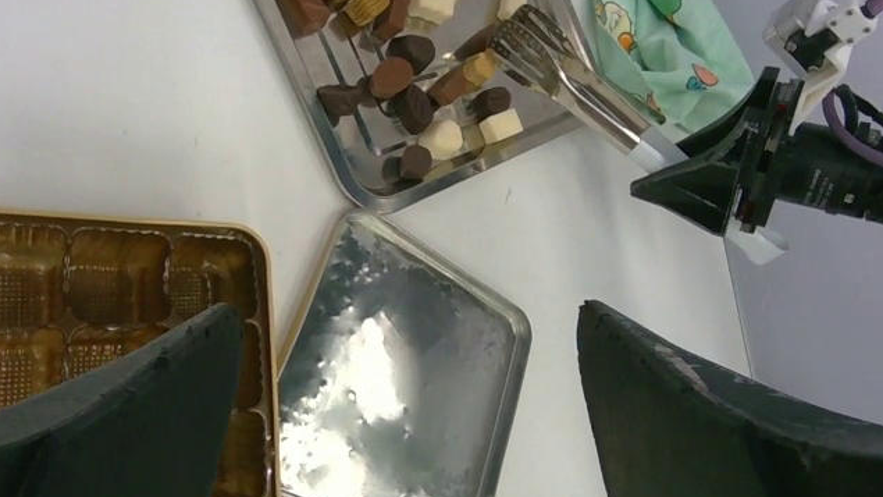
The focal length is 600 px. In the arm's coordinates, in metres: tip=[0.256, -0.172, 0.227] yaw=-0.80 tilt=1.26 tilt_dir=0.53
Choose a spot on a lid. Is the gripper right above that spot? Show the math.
Lid: pixel (403, 369)
Going straight down, the gripper lands at: (167, 374)
Offset right in the image ~ 0.151 m
Offset up in the image ~ 0.011 m
Image right, in the arm's axes = (cos(yaw), sin(yaw)) = (cos(-0.80), sin(-0.80)) = (0.697, -0.717)
Image up, in the arm's axes = (-sin(yaw), cos(yaw)) = (0.717, 0.697)
Move = offset right * image right + offset up * image up = 0.151 * (0.697, -0.717) + 0.011 * (0.717, 0.697) = (0.113, -0.101) m
Goal = tip + move = (0.256, -0.172) + (0.113, -0.101) = (0.369, -0.273) m
Length of the move = sqrt(0.113**2 + (-0.101)**2) = 0.152 m
Lined up (within 0.02 m)? 0.152 >= 0.02, so no
